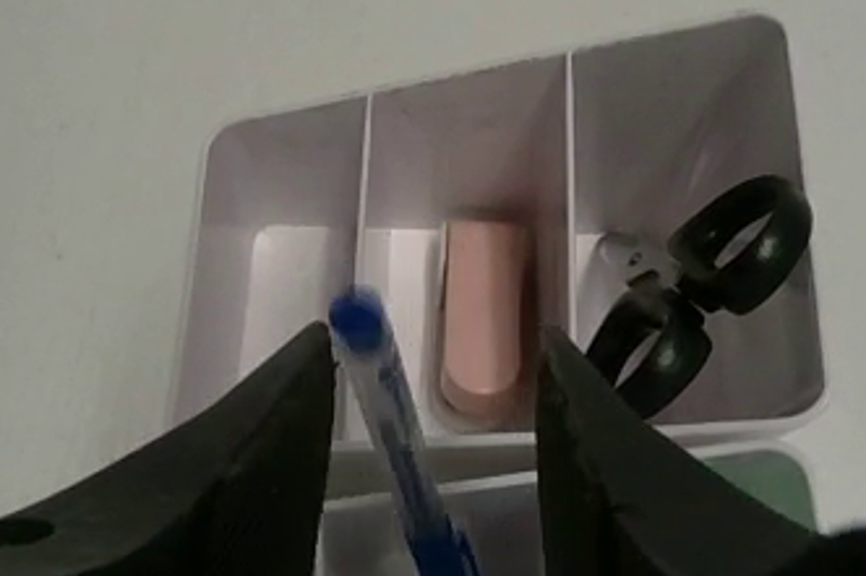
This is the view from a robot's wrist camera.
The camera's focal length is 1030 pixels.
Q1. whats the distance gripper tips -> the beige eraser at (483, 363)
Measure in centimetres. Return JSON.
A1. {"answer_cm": 14.2}

